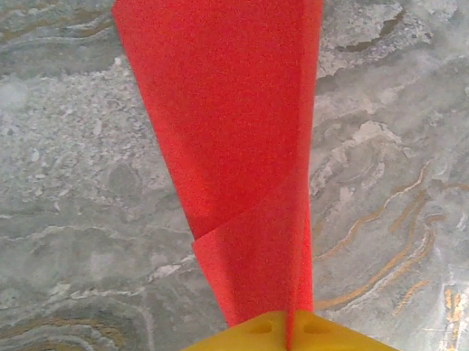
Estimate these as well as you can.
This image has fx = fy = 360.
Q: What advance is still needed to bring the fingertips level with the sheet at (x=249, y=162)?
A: 5.3 cm
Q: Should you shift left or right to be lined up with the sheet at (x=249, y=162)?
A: left
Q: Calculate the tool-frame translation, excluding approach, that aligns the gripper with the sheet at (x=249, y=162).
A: 1.3 cm to the left, then 2.8 cm up
